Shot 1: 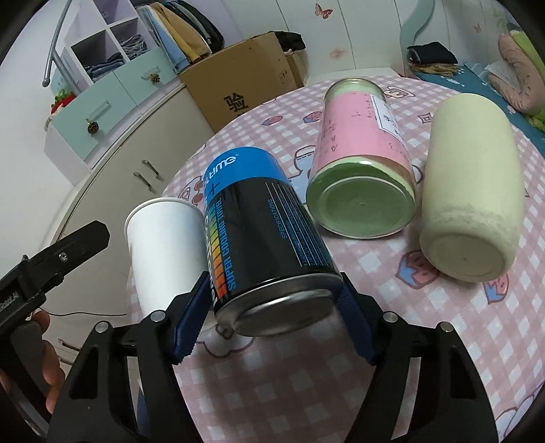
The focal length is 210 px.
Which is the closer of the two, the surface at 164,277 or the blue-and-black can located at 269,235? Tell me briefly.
The blue-and-black can located at 269,235, by the look of it.
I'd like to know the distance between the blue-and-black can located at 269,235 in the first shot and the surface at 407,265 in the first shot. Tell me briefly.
Roughly 3.7 inches.
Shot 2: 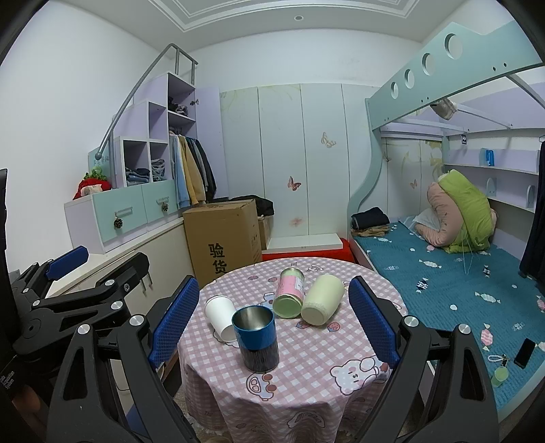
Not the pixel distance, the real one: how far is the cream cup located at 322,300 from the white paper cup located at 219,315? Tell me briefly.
About 8.3 inches, straight-line.
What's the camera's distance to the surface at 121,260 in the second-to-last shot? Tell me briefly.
Its depth is about 24.1 inches.
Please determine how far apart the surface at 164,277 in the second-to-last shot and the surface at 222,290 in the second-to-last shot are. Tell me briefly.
approx 2.1 inches
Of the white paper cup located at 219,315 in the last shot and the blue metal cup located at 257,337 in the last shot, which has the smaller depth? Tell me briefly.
The nearer one is the blue metal cup.
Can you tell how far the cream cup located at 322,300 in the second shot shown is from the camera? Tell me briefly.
It's about 15.6 inches away.
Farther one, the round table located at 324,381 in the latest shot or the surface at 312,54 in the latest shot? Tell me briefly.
I think the surface at 312,54 in the latest shot.
